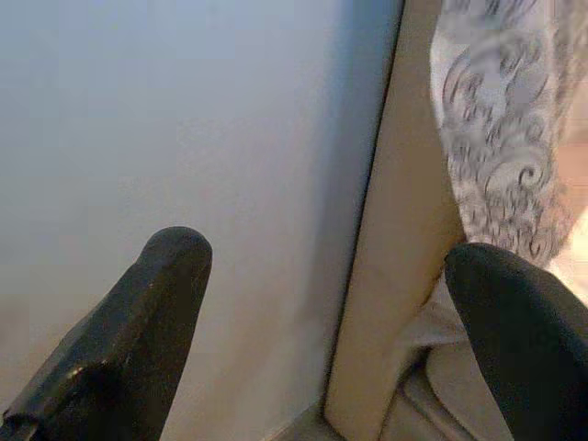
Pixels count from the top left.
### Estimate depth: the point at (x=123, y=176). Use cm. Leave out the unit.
29.8

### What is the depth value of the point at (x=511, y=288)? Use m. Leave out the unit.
0.077

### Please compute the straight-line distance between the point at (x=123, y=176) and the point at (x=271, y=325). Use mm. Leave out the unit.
326

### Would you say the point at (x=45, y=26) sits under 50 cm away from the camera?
Yes.

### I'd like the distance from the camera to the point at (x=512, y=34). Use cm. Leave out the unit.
34.5

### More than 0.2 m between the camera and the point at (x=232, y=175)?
Yes.

